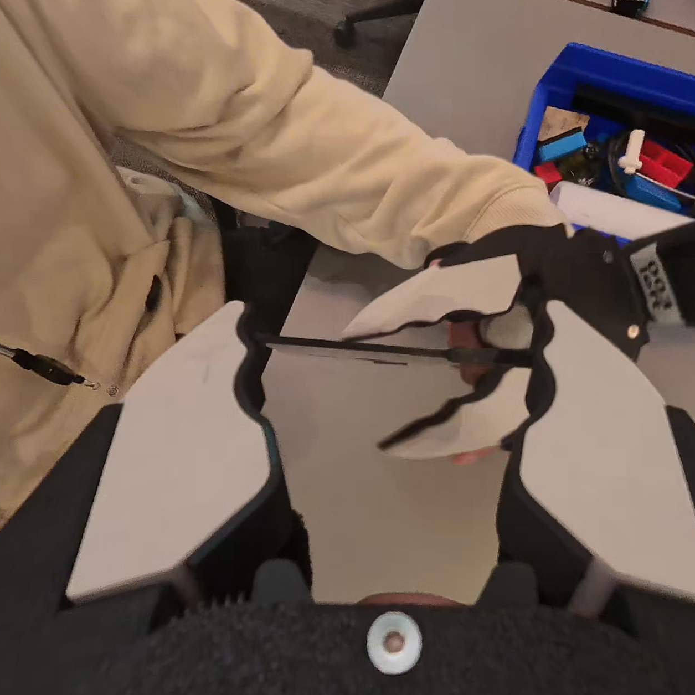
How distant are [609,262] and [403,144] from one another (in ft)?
0.574

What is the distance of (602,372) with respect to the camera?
9.0 centimetres

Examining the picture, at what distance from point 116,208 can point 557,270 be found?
395 mm

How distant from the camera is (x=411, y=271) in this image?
0.483 meters

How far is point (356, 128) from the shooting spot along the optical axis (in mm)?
326

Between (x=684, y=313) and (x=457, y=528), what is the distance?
1.012 feet

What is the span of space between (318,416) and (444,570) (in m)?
0.187

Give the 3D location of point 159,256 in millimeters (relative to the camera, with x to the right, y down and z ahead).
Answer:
(-189, -96, 483)

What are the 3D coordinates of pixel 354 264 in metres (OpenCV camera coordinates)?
(0.012, -0.094, 0.492)

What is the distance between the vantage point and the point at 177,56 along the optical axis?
1.093 ft

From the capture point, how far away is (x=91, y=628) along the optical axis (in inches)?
2.32

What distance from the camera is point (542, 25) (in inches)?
22.21

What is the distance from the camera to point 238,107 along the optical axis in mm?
348

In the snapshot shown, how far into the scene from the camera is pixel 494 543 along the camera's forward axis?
0.414m

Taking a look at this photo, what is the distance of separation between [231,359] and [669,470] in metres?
0.087

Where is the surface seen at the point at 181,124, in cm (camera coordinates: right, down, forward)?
(-12.7, -17.8, 36.4)

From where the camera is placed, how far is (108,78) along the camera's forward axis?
13.54 inches
